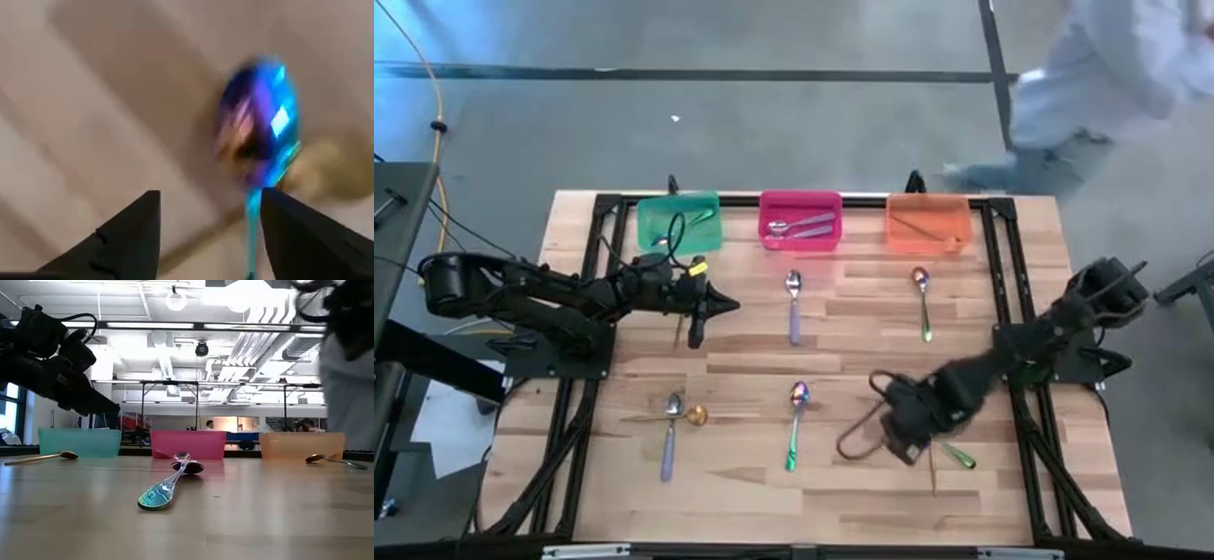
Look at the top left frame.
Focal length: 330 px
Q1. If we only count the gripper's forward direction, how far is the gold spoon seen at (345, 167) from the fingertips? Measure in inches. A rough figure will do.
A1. The axial distance from the jaws to the gold spoon seen at (345, 167) is 2 in.

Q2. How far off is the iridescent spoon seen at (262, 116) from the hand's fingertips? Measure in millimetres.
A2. The separation between the fingertips and the iridescent spoon seen at (262, 116) measures 45 mm.

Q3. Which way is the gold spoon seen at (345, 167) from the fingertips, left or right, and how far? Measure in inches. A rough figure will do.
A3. Measured sideways from the fingers, the position of the gold spoon seen at (345, 167) is 3 in right.

